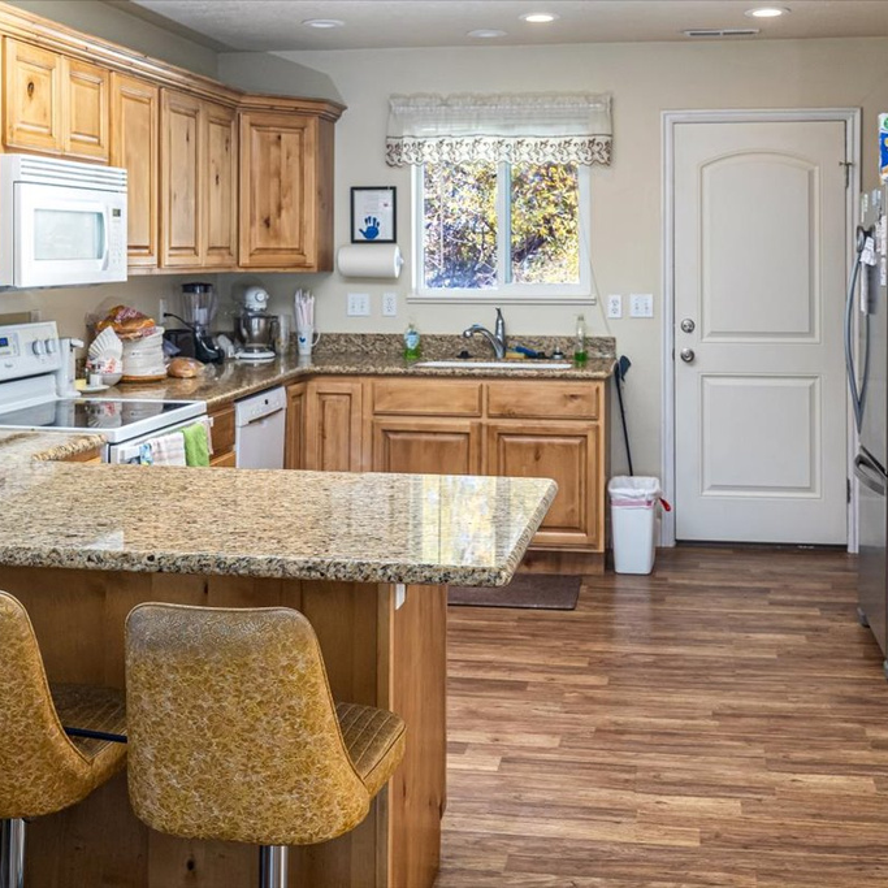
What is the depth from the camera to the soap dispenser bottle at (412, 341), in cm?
619.9
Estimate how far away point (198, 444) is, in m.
4.371
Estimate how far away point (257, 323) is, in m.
6.219
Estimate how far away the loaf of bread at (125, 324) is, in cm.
509.0
